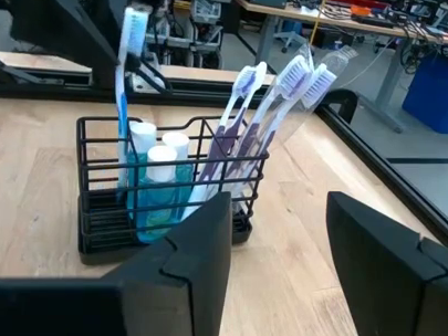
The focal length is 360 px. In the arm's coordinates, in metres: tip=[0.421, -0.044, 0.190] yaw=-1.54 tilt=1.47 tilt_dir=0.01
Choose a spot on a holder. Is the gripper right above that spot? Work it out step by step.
Holder: at (107, 230)
Spot straight below the gripper: below the picture
Gap right in the picture: about -0.105 m
Gap up in the picture: about 0.157 m
Picture right, in the arm's axes = (cos(yaw), sin(yaw)) = (cos(-1.54), sin(-1.54)) = (0.031, -1.000)
Picture up, in the arm's axes = (-sin(yaw), cos(yaw)) = (1.000, 0.031)
Move = gap right * picture right + gap up * picture up = -0.105 * (0.031, -1.000) + 0.157 * (1.000, 0.031) = (0.154, 0.110) m
New position = tip + move = (0.421, -0.044) + (0.154, 0.110) = (0.575, 0.066) m
Distance to move = sqrt(0.154^2 + 0.110^2) = 0.189 m
Lined up (within 0.02 m)? 0.189 >= 0.02, so no
